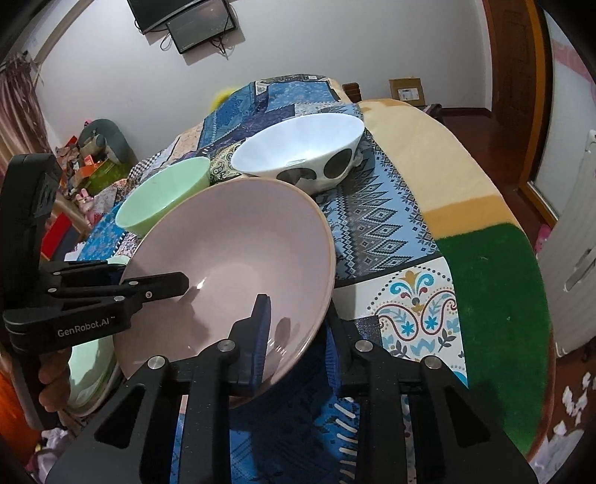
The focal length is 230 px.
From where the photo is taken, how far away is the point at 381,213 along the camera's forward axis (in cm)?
16.4

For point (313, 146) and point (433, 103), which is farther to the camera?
point (433, 103)

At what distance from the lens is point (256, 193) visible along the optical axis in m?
0.161

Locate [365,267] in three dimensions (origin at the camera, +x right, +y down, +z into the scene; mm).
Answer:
(46, 13, 138)

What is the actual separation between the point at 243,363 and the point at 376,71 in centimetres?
173.6

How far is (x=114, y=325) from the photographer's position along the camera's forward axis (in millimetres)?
97

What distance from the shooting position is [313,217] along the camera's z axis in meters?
0.127

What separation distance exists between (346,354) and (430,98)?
1.975 m

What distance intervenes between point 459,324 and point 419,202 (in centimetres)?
9.8

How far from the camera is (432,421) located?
0.043m

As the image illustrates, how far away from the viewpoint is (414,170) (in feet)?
0.568

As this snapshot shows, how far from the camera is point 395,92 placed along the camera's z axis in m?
1.031

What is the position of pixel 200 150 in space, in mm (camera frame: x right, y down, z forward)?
(-204, -216, 456)

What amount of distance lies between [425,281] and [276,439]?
124 millimetres

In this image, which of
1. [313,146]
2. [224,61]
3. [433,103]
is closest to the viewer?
[313,146]

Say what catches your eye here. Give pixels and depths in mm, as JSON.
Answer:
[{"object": "cloth-covered bench", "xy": [409, 156], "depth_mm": 183}]

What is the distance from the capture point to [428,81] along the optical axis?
114.3cm

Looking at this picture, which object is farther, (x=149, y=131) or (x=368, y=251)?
(x=149, y=131)
